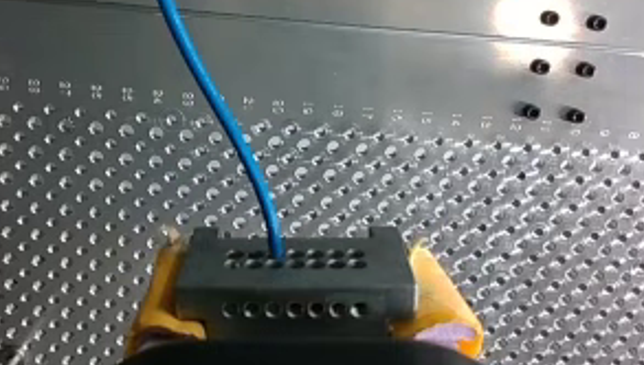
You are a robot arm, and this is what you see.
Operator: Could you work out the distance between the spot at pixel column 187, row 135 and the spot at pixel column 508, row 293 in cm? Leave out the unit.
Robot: 25.9
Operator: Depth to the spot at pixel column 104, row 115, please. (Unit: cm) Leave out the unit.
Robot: 43.2
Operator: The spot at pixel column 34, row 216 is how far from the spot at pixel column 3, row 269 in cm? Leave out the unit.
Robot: 4.8
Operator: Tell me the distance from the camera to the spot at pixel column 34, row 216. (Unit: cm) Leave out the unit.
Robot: 45.1
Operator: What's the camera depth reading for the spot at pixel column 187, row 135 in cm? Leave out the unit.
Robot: 44.2
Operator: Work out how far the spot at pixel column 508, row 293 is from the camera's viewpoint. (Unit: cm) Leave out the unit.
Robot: 49.4
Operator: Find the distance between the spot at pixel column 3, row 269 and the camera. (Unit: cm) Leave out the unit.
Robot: 46.1
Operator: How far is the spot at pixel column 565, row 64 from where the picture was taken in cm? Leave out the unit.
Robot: 44.0
